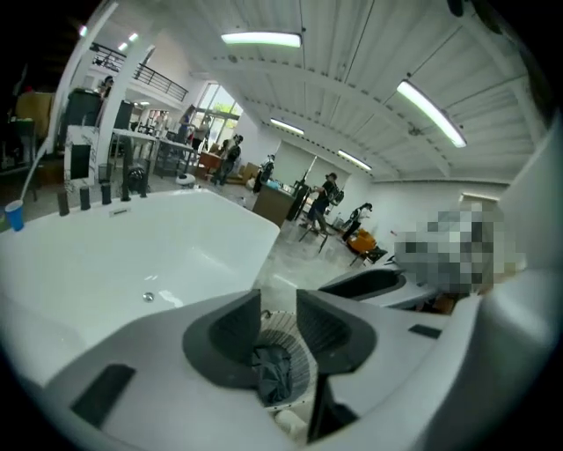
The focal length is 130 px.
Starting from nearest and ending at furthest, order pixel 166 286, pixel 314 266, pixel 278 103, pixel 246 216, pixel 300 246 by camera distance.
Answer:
pixel 166 286 < pixel 246 216 < pixel 314 266 < pixel 300 246 < pixel 278 103

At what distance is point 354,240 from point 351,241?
0.296 feet

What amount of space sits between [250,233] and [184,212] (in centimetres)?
48.1

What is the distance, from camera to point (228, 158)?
3.212 meters

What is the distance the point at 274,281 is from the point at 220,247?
24.39 inches

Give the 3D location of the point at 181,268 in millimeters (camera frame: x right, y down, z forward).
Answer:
(-657, 288, 755)

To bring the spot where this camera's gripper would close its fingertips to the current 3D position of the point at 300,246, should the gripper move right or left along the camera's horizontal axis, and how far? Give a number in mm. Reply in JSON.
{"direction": "right", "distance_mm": 372}

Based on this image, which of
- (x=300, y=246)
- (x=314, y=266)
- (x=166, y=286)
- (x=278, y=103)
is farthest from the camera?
(x=278, y=103)

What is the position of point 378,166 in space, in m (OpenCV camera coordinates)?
(2.929, -1.754, 3.166)

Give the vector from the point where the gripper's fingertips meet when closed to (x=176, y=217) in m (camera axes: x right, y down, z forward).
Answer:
(-0.647, -0.106, 0.595)

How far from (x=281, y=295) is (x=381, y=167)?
4312mm

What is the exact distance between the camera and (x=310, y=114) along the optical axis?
280.2cm

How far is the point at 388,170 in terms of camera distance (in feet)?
10.201

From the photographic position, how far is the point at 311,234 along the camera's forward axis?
3256mm

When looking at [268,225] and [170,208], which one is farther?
[268,225]

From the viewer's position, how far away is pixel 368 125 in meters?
2.091

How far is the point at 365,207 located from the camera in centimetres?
355.1

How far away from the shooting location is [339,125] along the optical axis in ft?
8.874

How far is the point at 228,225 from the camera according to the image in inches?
38.50

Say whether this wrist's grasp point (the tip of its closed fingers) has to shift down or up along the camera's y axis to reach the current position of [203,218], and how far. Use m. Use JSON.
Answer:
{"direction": "up", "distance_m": 0.104}

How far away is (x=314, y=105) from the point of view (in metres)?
2.349

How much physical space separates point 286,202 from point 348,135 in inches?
120.87

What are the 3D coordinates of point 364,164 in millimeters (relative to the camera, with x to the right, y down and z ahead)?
(2570, -1845, 3370)

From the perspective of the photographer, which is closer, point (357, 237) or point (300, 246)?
point (300, 246)

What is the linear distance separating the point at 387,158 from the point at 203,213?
4.444 meters

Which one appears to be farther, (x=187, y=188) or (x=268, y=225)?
(x=187, y=188)

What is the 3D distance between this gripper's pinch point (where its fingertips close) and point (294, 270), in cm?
156.5
